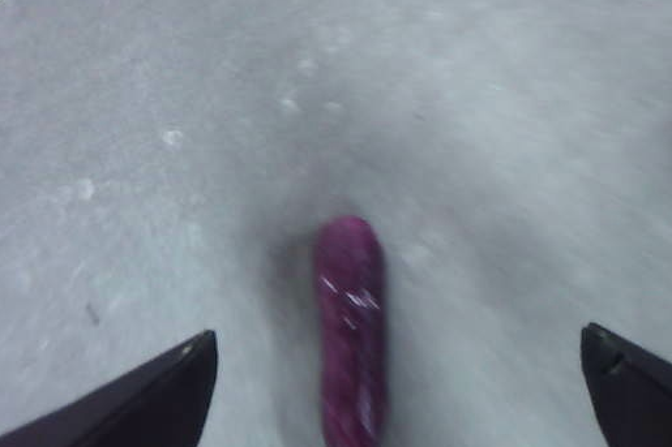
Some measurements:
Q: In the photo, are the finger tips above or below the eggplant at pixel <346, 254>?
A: Below.
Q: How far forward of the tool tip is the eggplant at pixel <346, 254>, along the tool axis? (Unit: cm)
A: About 17.9 centimeters.
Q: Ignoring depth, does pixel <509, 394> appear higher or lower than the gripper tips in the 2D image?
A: Lower.
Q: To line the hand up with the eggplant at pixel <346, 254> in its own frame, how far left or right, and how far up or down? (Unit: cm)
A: Left by 3.0 centimeters, down by 5.4 centimeters.
